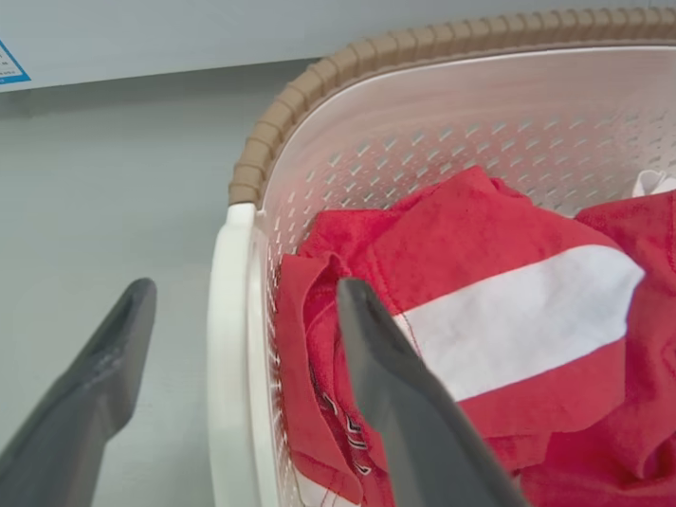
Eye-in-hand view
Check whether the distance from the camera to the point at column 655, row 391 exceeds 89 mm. Yes
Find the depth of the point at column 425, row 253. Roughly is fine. ~199 mm
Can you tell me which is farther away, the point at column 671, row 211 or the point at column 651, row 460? The point at column 671, row 211
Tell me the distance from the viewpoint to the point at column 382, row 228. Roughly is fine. ~210 mm
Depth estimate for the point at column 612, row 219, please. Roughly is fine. ~248 mm
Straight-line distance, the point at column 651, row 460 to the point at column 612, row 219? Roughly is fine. ~108 mm
